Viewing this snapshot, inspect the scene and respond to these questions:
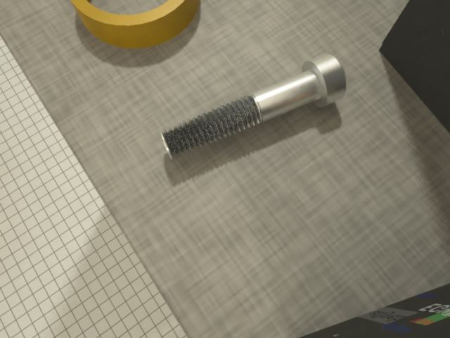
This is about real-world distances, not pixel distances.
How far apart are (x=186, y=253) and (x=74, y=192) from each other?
1064 millimetres

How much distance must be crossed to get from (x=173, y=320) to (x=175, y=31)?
963 millimetres

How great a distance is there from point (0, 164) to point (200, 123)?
123.6 cm

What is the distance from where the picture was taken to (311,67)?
22.0cm

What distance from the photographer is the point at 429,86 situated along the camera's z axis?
0.23m

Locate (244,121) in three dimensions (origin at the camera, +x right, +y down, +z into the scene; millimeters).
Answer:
(12, -29, 214)

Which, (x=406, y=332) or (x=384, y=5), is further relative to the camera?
(x=384, y=5)

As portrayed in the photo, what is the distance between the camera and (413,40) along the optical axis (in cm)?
21.9

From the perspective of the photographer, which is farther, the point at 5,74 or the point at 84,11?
the point at 5,74

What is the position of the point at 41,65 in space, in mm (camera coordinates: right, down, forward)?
(-131, -74, 250)

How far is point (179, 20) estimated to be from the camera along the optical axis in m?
0.25

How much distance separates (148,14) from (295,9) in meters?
0.11

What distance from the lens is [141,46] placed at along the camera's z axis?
0.25 meters

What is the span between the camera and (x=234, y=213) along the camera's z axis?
0.22m

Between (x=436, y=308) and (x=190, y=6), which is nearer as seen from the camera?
(x=436, y=308)

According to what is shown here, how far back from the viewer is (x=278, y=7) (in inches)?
10.38

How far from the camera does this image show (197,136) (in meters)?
0.21
